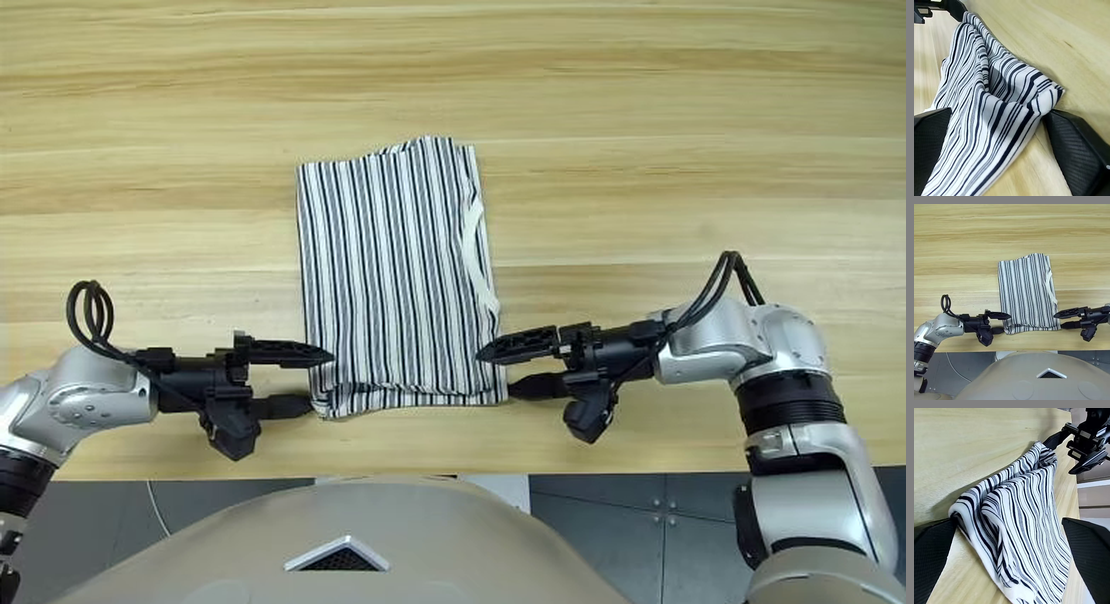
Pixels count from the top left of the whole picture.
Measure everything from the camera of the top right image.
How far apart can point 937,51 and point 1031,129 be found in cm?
37.6

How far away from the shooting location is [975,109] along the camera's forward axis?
13.8 centimetres

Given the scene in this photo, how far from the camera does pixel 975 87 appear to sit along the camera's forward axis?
0.14 metres

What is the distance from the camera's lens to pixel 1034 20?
124 millimetres

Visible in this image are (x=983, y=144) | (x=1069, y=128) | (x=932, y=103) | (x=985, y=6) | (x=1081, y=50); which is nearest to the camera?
(x=1069, y=128)

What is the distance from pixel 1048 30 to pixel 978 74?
81mm

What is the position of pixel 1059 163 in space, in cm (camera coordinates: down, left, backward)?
(3.8, -2.7, -7.3)

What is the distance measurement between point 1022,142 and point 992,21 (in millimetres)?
163

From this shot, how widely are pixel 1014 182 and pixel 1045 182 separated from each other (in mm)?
27

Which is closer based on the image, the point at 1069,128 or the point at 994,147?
the point at 1069,128

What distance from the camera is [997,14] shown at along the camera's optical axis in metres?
0.17

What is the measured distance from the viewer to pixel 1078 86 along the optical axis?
0.283ft

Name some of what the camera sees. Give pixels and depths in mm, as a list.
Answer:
- corner fabric [992, 102]: 109 mm

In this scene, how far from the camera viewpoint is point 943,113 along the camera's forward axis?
0.08 metres

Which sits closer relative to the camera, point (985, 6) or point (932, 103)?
point (985, 6)

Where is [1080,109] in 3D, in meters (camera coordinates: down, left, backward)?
(0.008, -0.043, -0.083)

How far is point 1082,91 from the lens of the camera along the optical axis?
3.31 inches

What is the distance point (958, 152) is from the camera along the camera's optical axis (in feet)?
0.50
